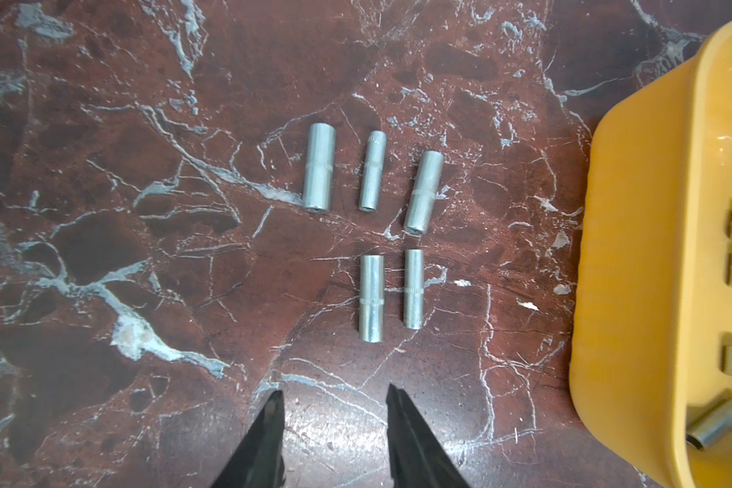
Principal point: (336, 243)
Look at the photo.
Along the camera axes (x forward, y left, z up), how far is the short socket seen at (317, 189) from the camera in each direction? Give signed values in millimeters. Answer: (160, 11, 30)
